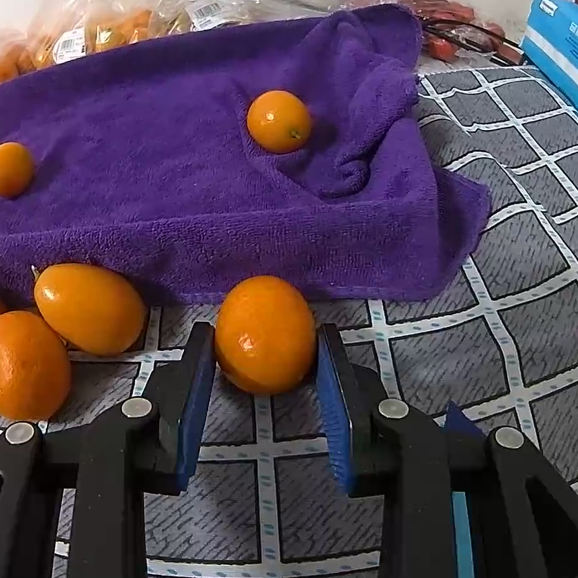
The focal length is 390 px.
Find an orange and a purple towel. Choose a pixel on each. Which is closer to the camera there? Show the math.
Orange: pixel (266, 334), depth: about 10.3 cm
Purple towel: pixel (163, 197), depth: about 18.5 cm
Depths: 10.3 < 18.5
Closer to the camera: orange
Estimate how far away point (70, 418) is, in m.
0.12
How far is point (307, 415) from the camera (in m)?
0.11
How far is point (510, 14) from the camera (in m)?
0.29
